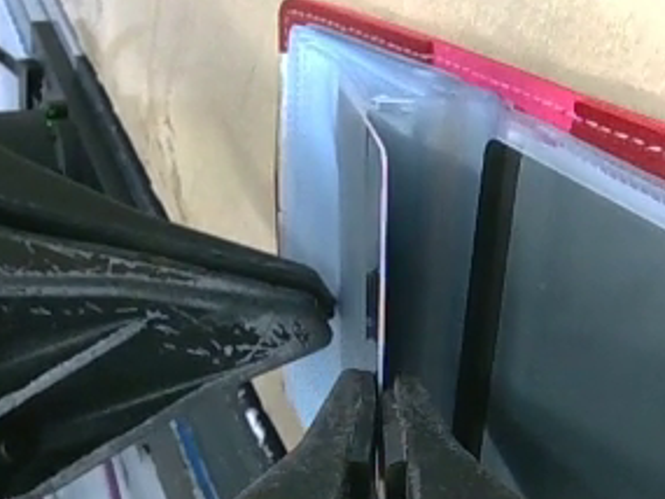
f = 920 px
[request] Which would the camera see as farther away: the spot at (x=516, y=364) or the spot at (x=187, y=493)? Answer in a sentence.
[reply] From the camera's viewpoint, the farther of the spot at (x=516, y=364) and the spot at (x=187, y=493) is the spot at (x=187, y=493).
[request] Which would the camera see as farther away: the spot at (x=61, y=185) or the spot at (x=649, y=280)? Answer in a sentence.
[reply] From the camera's viewpoint, the farther of the spot at (x=61, y=185) and the spot at (x=649, y=280) is the spot at (x=61, y=185).
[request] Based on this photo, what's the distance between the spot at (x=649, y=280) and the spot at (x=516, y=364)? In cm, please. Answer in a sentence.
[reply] The real-world distance between the spot at (x=649, y=280) and the spot at (x=516, y=364) is approximately 3.4 centimetres.
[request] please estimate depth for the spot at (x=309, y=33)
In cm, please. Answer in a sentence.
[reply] Seen from the camera, the spot at (x=309, y=33) lies at a depth of 18.8 centimetres.
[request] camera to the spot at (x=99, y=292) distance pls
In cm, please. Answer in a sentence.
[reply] The camera's distance to the spot at (x=99, y=292) comes out to 17.0 centimetres.
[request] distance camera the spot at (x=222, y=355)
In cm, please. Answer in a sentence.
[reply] Measured from the camera, the spot at (x=222, y=355) is 18.6 centimetres away.
